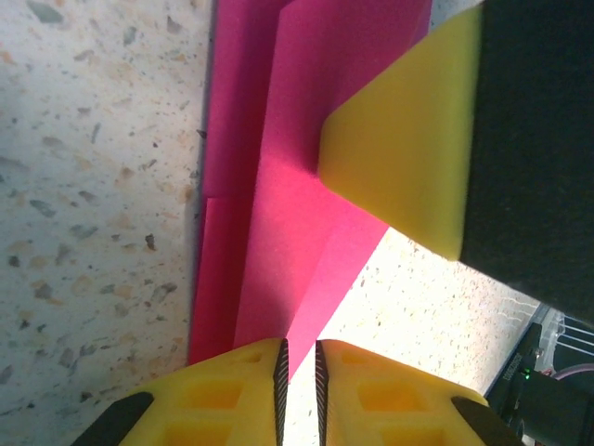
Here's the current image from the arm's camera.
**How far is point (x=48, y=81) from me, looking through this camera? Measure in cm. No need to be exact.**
approx. 6 centimetres

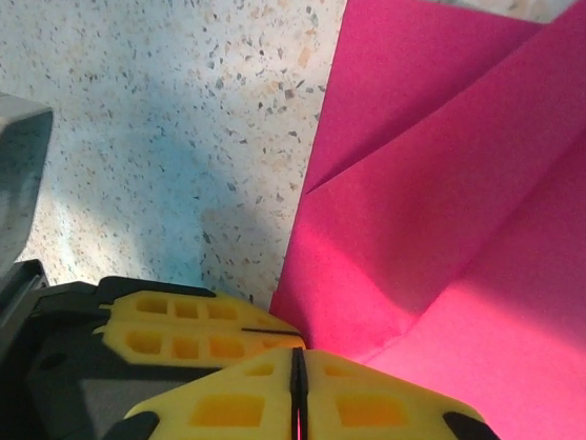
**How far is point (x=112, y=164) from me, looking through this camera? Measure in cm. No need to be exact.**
approx. 19 centimetres

